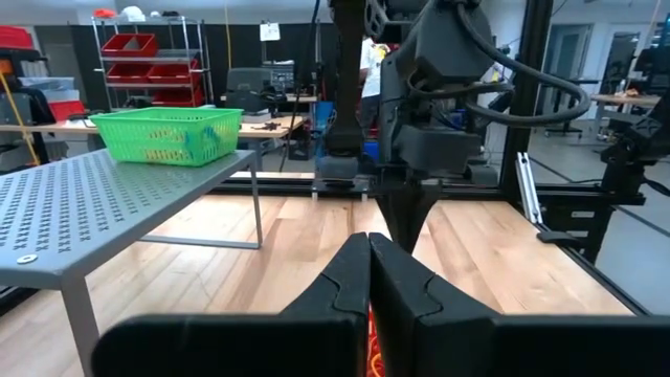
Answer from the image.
Which has the lower depth value, the spot at pixel (574,20) or the spot at pixel (209,212)? the spot at pixel (209,212)
The spot at pixel (219,263) and the spot at pixel (0,154): which of them is farther from the lens? the spot at pixel (0,154)
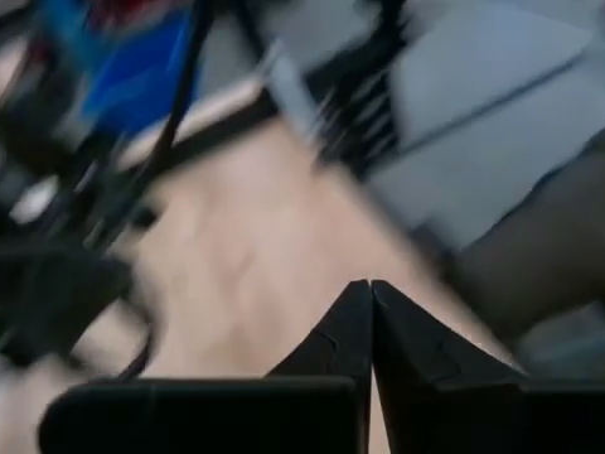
Which has the lower depth value, the spot at pixel (511,130) or the spot at pixel (274,175)? the spot at pixel (274,175)
The spot at pixel (503,189) and the spot at pixel (497,308): which of them is farther from the lens? the spot at pixel (503,189)
